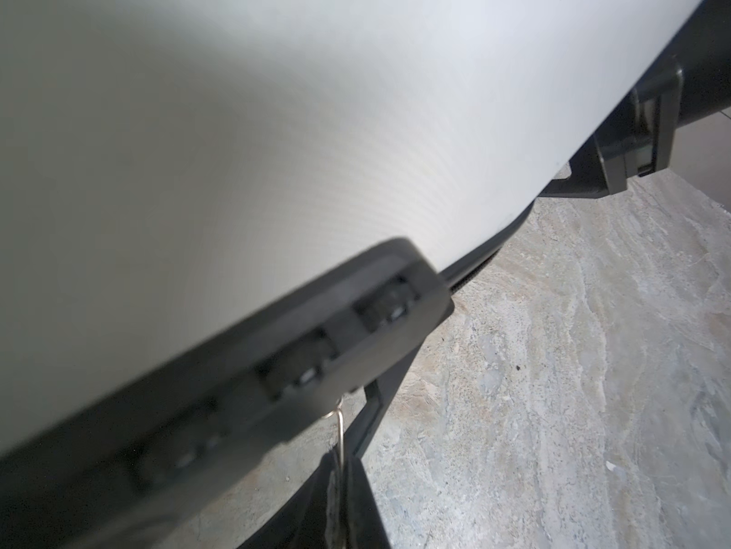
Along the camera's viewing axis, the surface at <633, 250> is 34.7 centimetres out.
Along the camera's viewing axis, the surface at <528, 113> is 7.0 centimetres out.
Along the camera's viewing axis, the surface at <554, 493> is 20.7 centimetres out.
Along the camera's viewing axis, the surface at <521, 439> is 21.8 centimetres out.
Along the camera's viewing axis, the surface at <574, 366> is 25.8 centimetres out.
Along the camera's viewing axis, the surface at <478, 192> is 7.6 centimetres out.
